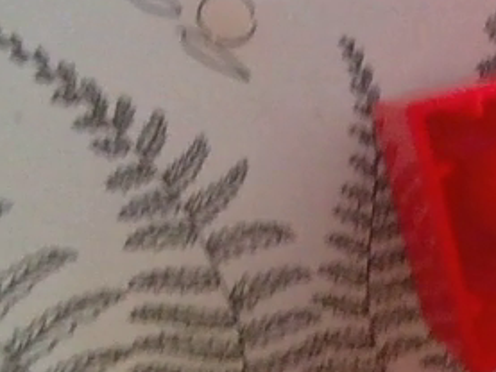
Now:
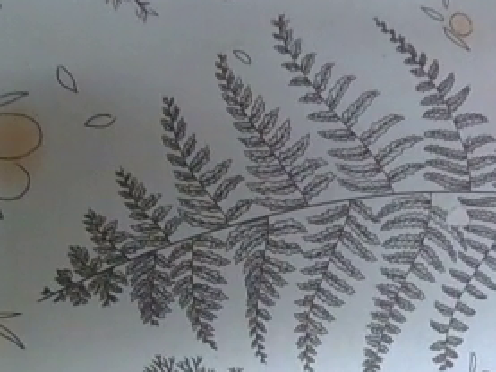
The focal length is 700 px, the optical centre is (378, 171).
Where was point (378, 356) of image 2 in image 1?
out of view
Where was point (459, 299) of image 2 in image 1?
out of view
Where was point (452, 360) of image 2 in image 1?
out of view
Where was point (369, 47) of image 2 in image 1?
out of view
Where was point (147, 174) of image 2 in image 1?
out of view
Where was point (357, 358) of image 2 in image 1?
out of view
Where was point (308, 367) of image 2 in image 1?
out of view
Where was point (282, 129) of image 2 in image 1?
out of view
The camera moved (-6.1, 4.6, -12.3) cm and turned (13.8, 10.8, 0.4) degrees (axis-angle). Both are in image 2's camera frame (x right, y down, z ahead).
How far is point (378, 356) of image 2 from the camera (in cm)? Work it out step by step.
In image 1: out of view, so can't triangulate
Estimated depth ≈ 18.5 cm
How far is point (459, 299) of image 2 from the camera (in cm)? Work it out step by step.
In image 1: out of view, so can't triangulate
Estimated depth ≈ 19.7 cm
